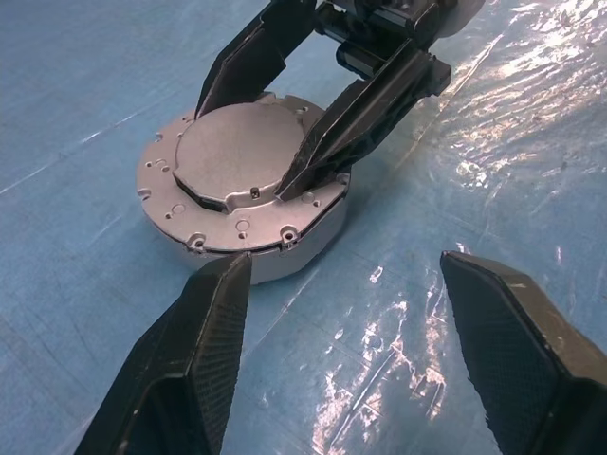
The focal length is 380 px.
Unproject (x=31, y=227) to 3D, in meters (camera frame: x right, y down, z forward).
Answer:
(-0.143, -0.002, 0.191)

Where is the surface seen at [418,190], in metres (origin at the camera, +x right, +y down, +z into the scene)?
(0.062, -0.022, 0.202)

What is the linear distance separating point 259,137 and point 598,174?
0.616ft

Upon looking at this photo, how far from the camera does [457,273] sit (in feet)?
0.315

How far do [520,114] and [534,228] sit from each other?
0.090 meters

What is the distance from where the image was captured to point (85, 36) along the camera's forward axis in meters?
0.309

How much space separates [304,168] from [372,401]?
0.091 metres

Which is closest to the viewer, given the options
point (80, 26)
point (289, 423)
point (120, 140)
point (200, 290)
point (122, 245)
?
point (200, 290)

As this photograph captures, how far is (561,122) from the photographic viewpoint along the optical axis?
0.749 feet

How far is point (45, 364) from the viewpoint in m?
0.151

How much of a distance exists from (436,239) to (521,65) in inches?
6.70

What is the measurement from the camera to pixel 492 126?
0.745 ft

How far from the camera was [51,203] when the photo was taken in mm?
201

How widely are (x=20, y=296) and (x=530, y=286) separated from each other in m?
0.202

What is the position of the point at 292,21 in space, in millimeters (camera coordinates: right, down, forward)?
(-6, -96, 168)

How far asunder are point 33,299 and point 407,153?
0.676 feet

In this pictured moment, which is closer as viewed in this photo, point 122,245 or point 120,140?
point 122,245

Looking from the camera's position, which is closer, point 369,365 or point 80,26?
point 369,365

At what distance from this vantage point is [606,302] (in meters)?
0.160

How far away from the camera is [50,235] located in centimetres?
18.8

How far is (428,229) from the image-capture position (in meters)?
0.188

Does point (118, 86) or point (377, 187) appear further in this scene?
point (118, 86)

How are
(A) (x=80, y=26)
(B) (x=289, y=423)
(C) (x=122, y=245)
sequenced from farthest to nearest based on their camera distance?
(A) (x=80, y=26) → (C) (x=122, y=245) → (B) (x=289, y=423)
